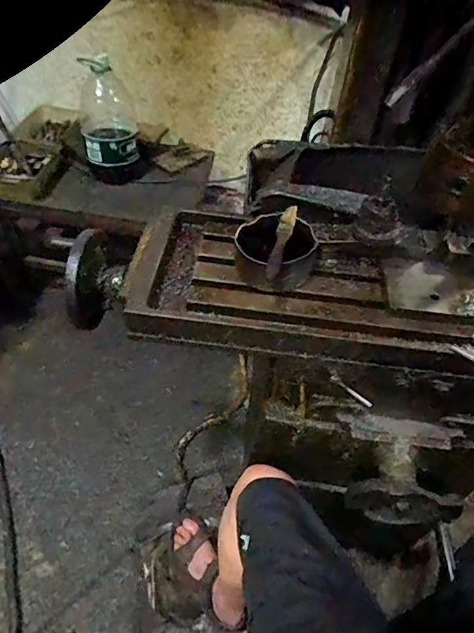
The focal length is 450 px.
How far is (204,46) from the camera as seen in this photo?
5.078 feet

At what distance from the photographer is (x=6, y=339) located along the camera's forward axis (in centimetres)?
158.4

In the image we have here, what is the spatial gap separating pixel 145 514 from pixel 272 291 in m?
0.77

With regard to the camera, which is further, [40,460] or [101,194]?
[101,194]

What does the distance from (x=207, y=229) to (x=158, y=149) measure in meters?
1.05

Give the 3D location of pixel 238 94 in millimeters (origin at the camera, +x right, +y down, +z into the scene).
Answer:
(6, -826, 1657)

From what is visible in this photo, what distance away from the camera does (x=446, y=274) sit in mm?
637

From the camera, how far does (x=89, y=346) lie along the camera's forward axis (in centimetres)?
163.3

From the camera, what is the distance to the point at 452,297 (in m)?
0.61

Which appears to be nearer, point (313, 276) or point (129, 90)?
point (313, 276)

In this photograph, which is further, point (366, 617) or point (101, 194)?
point (101, 194)

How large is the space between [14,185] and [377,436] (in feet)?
4.40

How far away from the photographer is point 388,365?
600mm

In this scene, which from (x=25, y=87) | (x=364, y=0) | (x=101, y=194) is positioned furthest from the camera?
(x=25, y=87)

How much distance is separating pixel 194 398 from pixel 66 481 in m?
0.45

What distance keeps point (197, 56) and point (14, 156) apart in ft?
2.38

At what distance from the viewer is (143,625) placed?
1070mm

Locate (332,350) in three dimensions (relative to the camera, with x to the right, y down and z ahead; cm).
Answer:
(12.7, 4.4, 58.9)

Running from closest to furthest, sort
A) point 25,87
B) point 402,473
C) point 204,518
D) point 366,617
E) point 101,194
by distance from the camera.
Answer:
point 366,617
point 402,473
point 204,518
point 101,194
point 25,87

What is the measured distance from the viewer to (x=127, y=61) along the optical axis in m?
1.69

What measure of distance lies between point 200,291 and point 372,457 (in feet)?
1.19

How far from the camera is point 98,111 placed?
145.5 cm

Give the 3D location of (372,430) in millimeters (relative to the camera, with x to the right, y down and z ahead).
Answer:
(206, 173, 677)
